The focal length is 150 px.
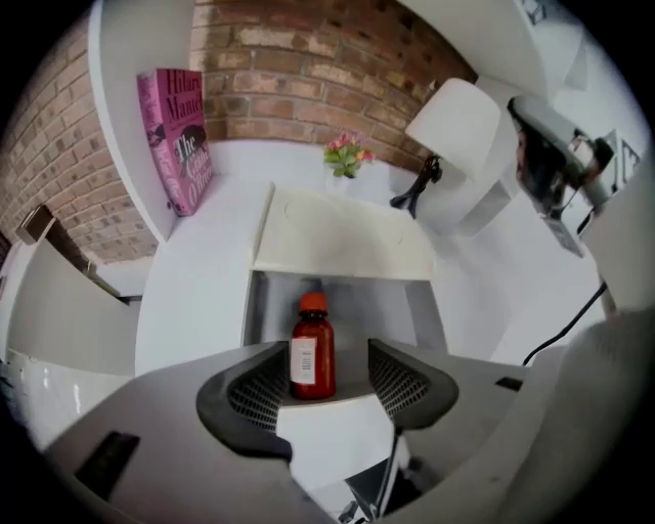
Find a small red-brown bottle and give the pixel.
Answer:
[312, 347]

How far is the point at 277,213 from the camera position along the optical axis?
0.18 m

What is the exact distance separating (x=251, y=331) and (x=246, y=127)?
1.558 feet

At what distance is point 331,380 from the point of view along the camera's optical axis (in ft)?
0.40

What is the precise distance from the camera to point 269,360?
6.6 centimetres

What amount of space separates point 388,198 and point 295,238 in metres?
0.40

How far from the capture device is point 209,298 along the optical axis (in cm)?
17.4

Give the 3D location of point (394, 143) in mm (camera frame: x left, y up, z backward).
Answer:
(-230, 409, -433)

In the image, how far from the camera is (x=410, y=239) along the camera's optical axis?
0.738 ft

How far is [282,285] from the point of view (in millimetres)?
203

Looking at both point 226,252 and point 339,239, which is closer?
point 339,239

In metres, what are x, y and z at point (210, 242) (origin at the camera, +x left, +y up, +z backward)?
(0.194, 0.033, -0.218)

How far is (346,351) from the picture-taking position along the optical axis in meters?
0.18

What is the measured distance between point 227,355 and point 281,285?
0.469ft

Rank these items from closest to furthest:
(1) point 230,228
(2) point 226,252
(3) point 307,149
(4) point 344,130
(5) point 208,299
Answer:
1. (5) point 208,299
2. (2) point 226,252
3. (1) point 230,228
4. (3) point 307,149
5. (4) point 344,130

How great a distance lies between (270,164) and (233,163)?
0.09m

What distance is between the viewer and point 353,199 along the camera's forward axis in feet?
0.79

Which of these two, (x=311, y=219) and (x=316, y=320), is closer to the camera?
(x=316, y=320)

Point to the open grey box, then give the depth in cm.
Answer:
(262,307), 18.1 cm
